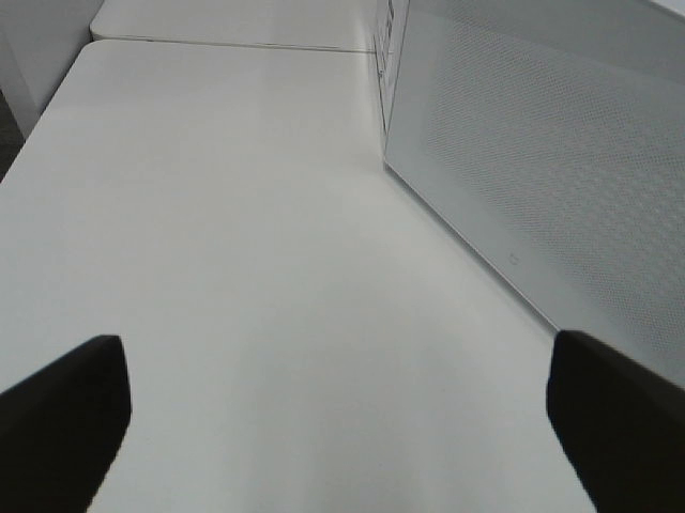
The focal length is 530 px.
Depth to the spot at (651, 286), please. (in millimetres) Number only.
317

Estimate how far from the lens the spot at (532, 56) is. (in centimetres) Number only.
33.2

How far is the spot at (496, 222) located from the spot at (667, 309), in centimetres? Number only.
13.7

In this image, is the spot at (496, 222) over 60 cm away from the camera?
nope

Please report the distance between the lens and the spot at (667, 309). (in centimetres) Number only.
31.3

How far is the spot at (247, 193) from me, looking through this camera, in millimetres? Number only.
497

